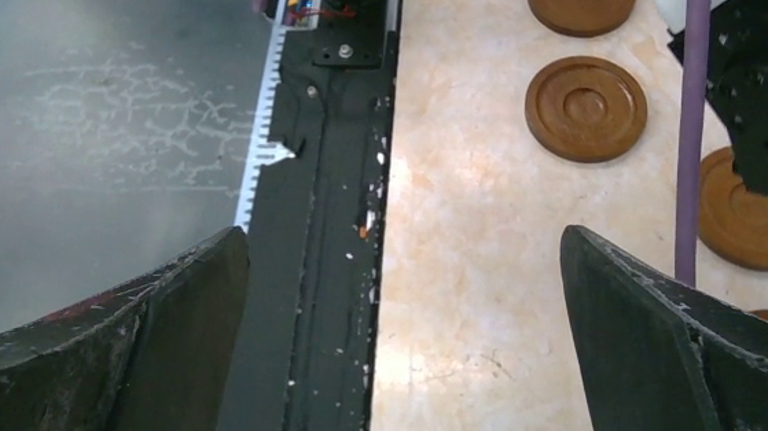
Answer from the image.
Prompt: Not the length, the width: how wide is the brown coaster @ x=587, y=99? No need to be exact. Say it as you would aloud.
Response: one hundred nine millimetres

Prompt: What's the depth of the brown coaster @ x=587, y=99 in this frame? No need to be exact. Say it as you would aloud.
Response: five hundred fifty-one millimetres

